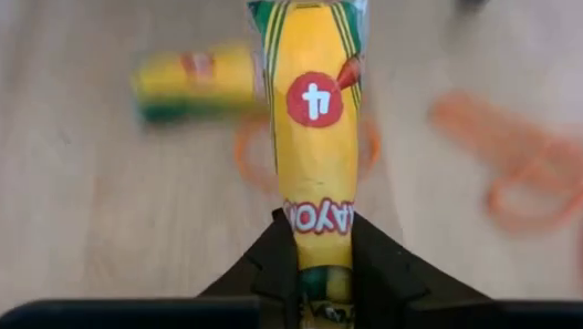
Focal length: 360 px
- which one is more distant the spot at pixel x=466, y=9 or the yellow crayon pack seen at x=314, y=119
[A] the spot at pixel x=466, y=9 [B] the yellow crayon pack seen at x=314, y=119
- [A] the spot at pixel x=466, y=9
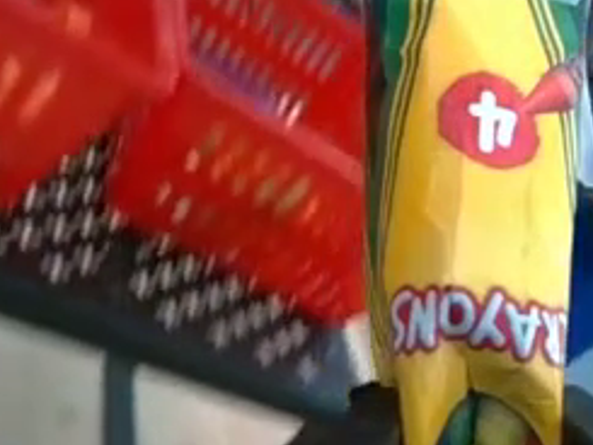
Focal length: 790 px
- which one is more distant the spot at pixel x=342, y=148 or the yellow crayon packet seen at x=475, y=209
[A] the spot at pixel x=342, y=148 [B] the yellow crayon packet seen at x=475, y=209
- [A] the spot at pixel x=342, y=148
